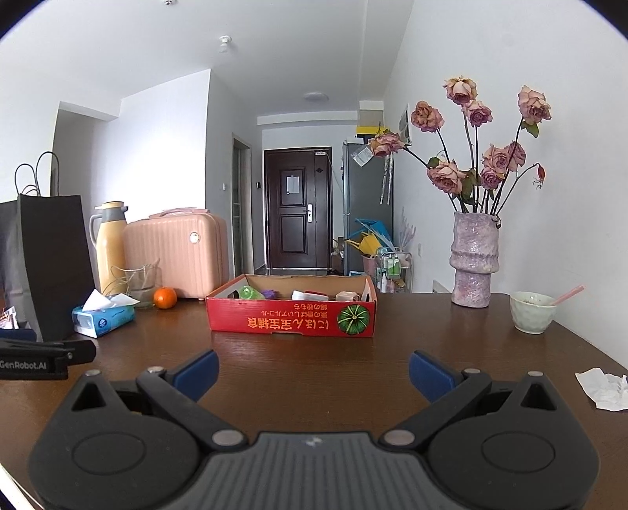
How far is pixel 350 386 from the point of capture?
0.377m

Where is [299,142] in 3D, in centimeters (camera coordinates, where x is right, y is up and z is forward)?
(-26.9, 244.4, 465.9)

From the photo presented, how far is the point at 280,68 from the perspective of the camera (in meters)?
2.689

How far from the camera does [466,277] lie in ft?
2.219

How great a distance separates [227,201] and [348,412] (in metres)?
3.600

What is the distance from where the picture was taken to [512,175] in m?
0.726

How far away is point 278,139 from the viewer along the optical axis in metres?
4.668

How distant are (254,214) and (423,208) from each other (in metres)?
3.162

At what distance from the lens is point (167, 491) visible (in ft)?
0.120

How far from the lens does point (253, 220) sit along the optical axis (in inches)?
174.71

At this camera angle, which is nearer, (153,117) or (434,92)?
(434,92)

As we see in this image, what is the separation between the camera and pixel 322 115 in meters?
4.261

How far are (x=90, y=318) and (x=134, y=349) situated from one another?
5.78 inches

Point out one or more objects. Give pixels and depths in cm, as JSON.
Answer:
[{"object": "red cardboard box", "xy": [292, 319], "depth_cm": 53.8}, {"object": "cup", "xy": [532, 312], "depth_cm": 47.0}]

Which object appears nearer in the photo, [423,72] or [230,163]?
[423,72]

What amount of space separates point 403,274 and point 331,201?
2949 mm

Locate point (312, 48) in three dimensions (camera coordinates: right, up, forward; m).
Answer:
(-0.030, 2.365, 2.237)

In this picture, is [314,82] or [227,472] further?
[314,82]
